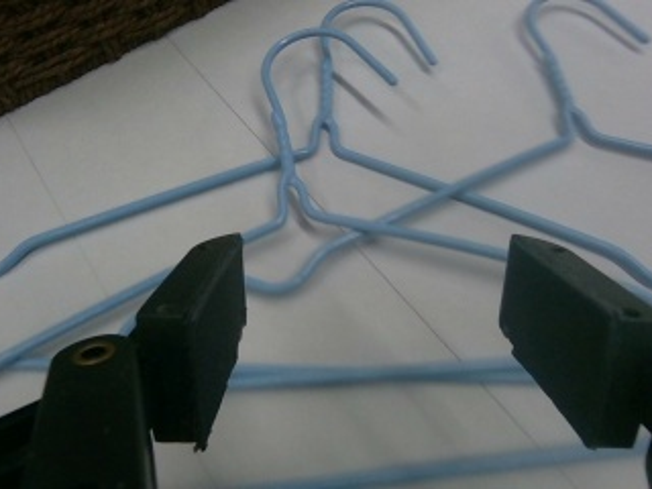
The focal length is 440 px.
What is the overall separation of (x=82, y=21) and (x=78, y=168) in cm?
7.4

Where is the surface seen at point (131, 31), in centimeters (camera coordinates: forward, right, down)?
(23.3, -10.2, -11.2)

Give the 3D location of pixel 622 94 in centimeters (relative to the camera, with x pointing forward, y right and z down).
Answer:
(21.7, 14.8, -7.5)

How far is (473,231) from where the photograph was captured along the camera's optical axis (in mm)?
186

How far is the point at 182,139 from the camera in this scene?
0.701ft

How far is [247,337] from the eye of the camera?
16.9cm

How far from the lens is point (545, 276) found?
0.280 feet

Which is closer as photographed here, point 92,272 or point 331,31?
point 92,272

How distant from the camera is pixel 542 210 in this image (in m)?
0.19

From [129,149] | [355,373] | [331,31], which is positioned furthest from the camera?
[331,31]

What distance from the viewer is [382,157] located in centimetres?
20.5

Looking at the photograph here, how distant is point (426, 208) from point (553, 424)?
9.5 cm

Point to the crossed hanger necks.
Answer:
(310, 153)

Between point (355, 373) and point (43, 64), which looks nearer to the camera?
point (355, 373)

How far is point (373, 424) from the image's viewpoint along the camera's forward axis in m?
0.15

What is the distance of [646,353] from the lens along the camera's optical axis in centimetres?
6.8

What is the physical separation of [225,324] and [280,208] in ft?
0.37

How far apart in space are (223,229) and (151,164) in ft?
0.17
